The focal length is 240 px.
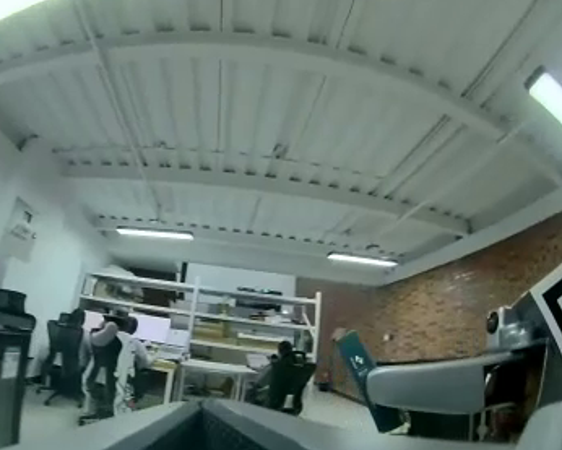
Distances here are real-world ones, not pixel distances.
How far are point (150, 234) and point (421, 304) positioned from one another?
6.725m

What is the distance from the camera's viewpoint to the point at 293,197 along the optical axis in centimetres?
443.8

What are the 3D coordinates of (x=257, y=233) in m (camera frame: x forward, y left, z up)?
(6.077, 0.563, -0.191)

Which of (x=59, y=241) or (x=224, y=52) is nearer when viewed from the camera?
(x=224, y=52)

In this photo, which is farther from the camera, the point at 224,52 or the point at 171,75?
the point at 171,75

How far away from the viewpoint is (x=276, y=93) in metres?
2.977

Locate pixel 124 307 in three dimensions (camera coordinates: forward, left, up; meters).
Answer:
(5.048, 3.880, -2.015)

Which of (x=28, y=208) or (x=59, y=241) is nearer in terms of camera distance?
(x=28, y=208)

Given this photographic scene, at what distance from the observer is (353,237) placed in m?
5.854

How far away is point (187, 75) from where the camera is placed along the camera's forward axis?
8.714 ft

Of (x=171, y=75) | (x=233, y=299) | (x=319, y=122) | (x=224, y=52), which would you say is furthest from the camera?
(x=233, y=299)

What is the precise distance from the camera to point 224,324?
17.670 feet

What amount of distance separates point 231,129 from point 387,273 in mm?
5729

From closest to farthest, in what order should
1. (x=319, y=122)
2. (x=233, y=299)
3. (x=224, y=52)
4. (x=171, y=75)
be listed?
(x=224, y=52) < (x=171, y=75) < (x=319, y=122) < (x=233, y=299)

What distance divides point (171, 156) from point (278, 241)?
329.1cm

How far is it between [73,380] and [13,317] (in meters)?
2.581

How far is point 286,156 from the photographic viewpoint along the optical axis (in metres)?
3.910

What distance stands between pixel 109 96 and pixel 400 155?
3958mm

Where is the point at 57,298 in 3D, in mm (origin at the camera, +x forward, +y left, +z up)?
(3682, 4739, -1417)

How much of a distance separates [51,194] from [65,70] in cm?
264.2

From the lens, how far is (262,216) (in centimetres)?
539.1

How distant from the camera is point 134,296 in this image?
19.459 feet

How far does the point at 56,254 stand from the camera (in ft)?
12.154
